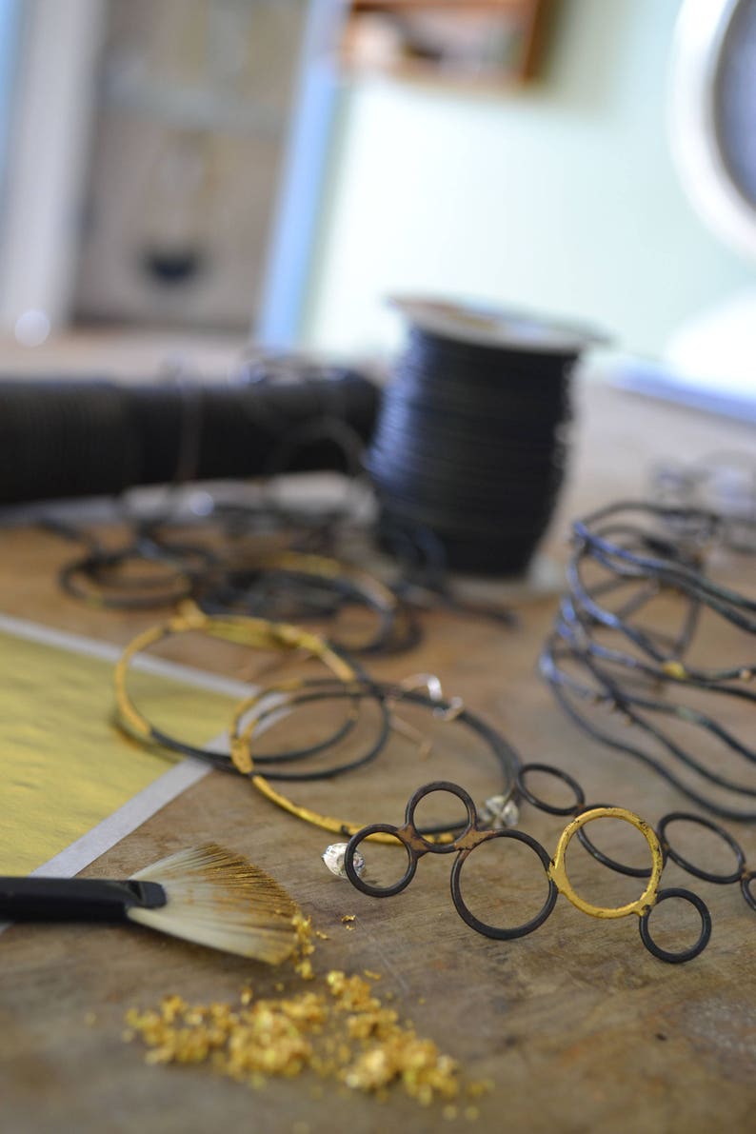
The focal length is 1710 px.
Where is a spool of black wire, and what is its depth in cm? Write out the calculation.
Position in the image: (476, 431)
Edges: (460, 569), (489, 310)
Apparent size = sqrt((489 - 460)**2 + (569 - 310)**2) = 261 px
Actual size ~ 8.7 cm
Distance = focal length * actual size / apparent size = 1710 * 8.7 / 261 = 57.0 cm
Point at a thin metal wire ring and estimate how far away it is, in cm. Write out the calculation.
Position in the image: (564, 876)
Edges: (559, 842), (656, 885)
Apparent size = sqrt((656 - 559)**2 + (885 - 842)**2) = 106 px
Actual size ~ 2.2 cm
Distance = focal length * actual size / apparent size = 1710 * 2.2 / 106 = 35.5 cm
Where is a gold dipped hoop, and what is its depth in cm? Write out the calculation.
Position in the image: (227, 634)
Edges: (113, 680), (322, 639)
Apparent size = sqrt((322 - 113)**2 + (680 - 639)**2) = 213 px
Actual size ~ 6.0 cm
Distance = focal length * actual size / apparent size = 1710 * 6.0 / 213 = 48.2 cm
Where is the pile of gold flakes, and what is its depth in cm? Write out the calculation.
Position in the image: (308, 1043)
Edges: (127, 1015), (487, 1084)
Apparent size = sqrt((487 - 127)**2 + (1084 - 1015)**2) = 367 px
Actual size ~ 6.9 cm
Distance = focal length * actual size / apparent size = 1710 * 6.9 / 367 = 32.1 cm
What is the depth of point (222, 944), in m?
0.34
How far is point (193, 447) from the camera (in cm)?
60.5
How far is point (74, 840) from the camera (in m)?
0.36
